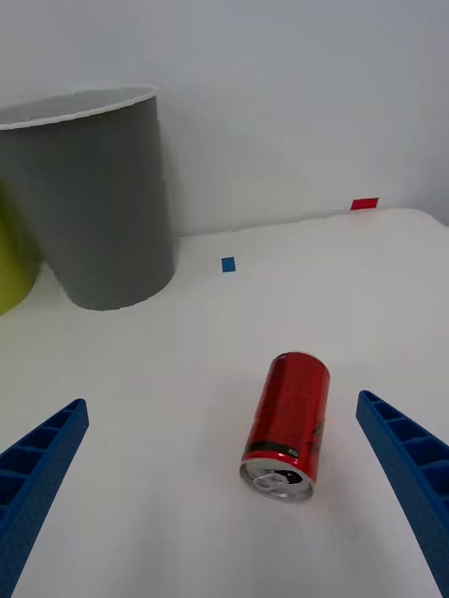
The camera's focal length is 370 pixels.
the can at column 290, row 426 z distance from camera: 254 millimeters
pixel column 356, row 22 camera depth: 452 millimeters
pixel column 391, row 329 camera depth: 389 millimeters
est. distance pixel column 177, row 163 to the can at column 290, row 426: 425 millimeters
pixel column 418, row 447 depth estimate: 117 millimeters
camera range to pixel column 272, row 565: 232 millimeters
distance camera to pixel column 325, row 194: 595 millimeters
